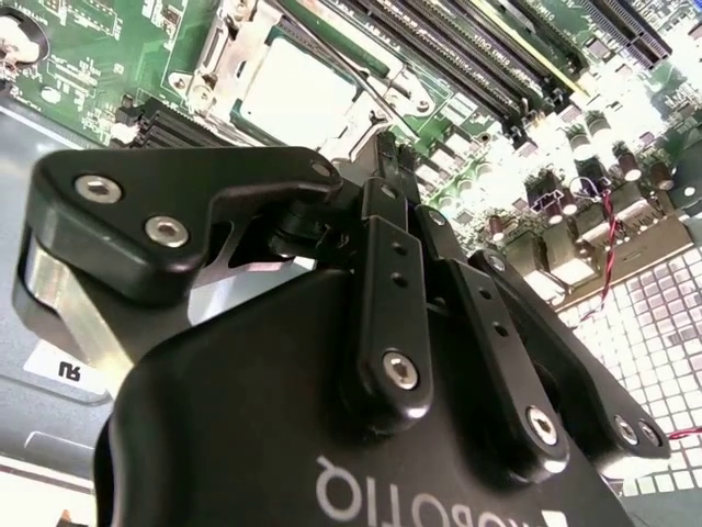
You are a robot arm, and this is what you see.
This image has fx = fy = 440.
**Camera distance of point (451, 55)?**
16.7cm

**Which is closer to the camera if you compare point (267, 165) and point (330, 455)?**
Point (330, 455)

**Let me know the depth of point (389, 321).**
7.9cm

